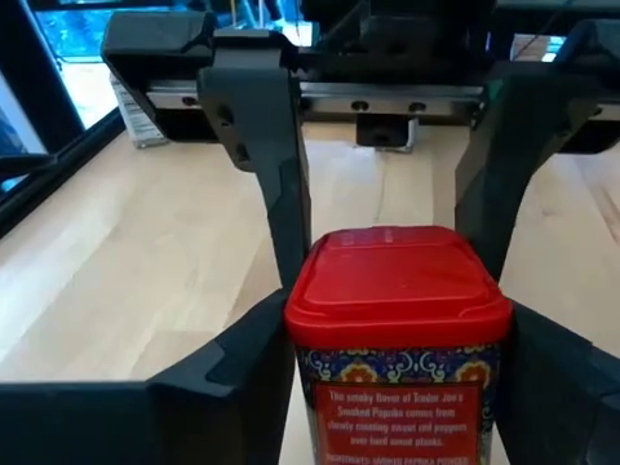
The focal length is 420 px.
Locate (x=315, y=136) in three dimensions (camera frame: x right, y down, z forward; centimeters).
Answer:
(0.7, -11.1, 48.6)

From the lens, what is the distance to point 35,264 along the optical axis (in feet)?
1.181

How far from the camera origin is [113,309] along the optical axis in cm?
31.3

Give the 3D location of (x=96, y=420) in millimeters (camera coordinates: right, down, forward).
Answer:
(-18, 16, 37)

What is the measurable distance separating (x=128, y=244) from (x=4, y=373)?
0.127 m

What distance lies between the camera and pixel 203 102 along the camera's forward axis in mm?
130

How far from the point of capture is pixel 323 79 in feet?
0.466

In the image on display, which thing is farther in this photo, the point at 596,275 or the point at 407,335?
the point at 596,275

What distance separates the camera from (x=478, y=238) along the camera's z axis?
121 millimetres

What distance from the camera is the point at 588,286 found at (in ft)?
0.930

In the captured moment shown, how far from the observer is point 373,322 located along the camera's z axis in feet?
0.260

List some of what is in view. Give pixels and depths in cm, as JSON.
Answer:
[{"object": "printed label", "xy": [398, 420], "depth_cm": 8.3}]

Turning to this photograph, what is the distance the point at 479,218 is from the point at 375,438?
70 mm

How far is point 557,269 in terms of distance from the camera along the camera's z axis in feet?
0.977

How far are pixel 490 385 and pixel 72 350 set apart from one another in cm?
28.8

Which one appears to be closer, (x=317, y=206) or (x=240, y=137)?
(x=240, y=137)

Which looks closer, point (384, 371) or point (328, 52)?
point (384, 371)

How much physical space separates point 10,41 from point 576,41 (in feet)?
4.225
